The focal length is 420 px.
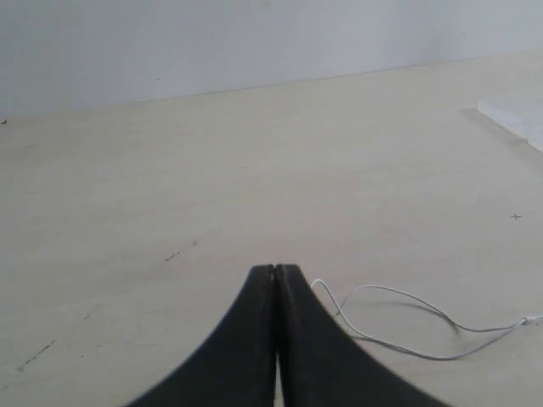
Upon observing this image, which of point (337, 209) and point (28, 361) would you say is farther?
point (337, 209)

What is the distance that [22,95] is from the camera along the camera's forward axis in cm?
60.5

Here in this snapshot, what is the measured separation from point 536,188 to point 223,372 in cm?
44.9

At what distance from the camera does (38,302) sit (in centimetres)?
33.8

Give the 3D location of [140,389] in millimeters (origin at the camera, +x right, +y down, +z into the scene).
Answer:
(-85, 134, 275)

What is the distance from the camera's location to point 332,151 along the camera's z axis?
1.644ft

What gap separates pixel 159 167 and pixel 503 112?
0.448 meters

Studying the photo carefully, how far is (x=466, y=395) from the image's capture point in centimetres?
26.1

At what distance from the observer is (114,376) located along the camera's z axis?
0.283 m

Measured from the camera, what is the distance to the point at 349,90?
64.1 centimetres

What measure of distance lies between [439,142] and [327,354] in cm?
48.1

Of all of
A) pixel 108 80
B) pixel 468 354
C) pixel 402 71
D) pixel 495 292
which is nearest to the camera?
pixel 468 354

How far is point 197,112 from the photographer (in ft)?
1.998

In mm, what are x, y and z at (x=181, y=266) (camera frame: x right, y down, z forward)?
(-77, 71, 361)

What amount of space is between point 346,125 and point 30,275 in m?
0.393

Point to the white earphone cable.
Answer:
(399, 343)

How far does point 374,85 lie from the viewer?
0.651 metres

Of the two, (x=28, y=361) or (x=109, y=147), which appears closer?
(x=28, y=361)
